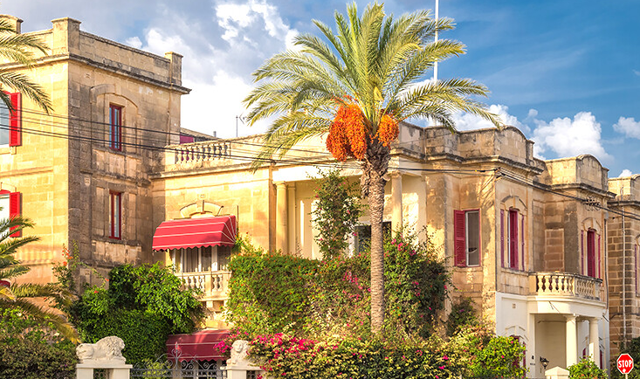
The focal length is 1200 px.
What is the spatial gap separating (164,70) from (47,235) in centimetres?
812

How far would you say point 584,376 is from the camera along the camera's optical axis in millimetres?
37049

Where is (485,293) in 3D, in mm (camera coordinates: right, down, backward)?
(5293, 3352, -38773)

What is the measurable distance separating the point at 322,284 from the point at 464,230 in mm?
5344

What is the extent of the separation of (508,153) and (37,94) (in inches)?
695

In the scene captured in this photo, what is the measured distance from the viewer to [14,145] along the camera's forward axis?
1604 inches

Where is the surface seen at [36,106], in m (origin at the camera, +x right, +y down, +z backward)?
(-9.63, -2.83, -40.21)

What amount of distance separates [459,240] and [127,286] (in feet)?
36.1

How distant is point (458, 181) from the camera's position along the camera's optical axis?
1565 inches

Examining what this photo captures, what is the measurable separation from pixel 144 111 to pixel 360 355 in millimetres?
15289

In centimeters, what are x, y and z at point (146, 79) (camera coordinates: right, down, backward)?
(-622, -396, -4256)

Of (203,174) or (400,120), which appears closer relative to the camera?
(400,120)

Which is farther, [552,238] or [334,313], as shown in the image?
[552,238]

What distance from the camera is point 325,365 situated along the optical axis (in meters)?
30.6

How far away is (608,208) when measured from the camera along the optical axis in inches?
1867

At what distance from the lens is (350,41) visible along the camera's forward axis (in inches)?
1346

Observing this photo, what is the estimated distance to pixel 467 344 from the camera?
121ft

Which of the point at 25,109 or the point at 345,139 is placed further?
the point at 25,109

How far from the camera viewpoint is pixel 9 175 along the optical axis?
4054 cm

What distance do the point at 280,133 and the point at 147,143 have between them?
369 inches

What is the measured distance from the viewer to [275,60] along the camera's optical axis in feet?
113
